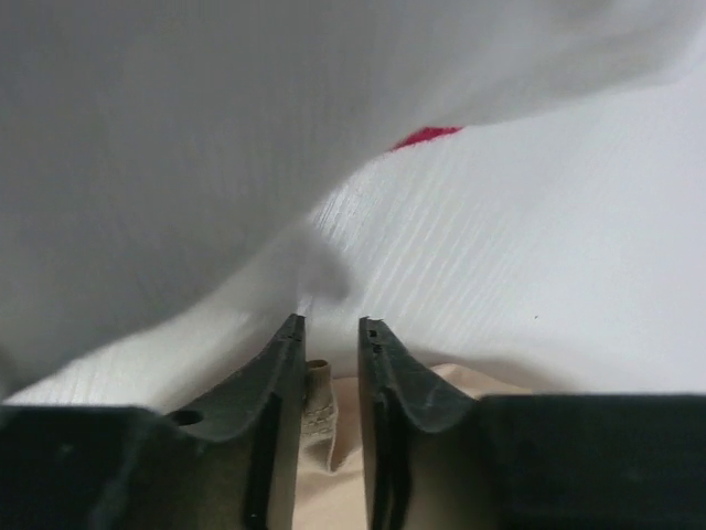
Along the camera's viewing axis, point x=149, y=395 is 15 cm out.
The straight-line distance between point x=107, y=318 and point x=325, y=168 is 7 cm.
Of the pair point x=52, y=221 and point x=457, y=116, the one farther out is point x=457, y=116.
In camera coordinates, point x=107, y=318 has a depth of 13 cm.
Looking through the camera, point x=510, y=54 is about 14 cm away.
